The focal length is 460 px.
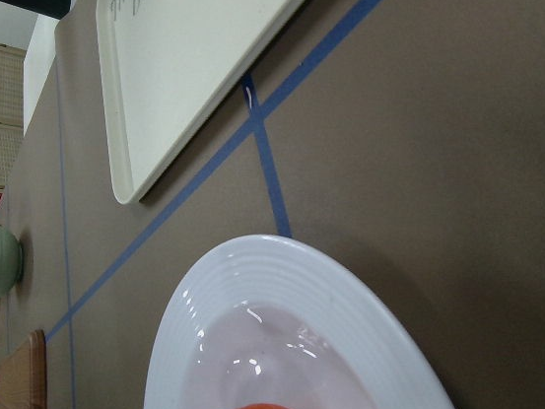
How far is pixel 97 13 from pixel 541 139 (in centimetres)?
48.2

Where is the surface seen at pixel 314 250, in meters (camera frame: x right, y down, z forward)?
(0.016, 0.018, 0.173)

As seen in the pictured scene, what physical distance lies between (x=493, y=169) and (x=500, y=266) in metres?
0.03

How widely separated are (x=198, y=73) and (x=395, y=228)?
7.94 inches

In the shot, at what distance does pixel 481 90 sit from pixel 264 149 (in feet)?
0.42

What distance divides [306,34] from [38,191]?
626 mm

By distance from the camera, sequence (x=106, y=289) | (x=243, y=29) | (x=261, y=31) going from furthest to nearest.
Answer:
1. (x=106, y=289)
2. (x=243, y=29)
3. (x=261, y=31)

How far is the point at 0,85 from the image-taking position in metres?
2.15

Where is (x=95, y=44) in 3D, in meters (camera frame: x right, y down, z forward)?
(-0.205, -0.185, 0.540)

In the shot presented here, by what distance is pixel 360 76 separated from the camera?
0.684ft

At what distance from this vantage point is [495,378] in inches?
5.88

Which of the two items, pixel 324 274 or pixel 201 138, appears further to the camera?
pixel 201 138

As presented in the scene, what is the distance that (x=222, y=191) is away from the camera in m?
0.29

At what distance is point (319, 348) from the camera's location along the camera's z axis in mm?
197

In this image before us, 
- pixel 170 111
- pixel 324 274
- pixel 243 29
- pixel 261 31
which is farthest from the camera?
pixel 170 111

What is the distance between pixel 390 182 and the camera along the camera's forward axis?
190mm

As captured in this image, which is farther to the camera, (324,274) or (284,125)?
(284,125)

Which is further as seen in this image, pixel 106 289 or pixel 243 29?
pixel 106 289

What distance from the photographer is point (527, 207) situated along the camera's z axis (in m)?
0.15

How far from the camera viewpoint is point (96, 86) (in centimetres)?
52.6

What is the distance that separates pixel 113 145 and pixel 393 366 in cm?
35.8

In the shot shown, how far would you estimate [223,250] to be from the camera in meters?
0.22

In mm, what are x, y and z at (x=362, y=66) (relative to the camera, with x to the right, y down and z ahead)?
(41, -63, 208)
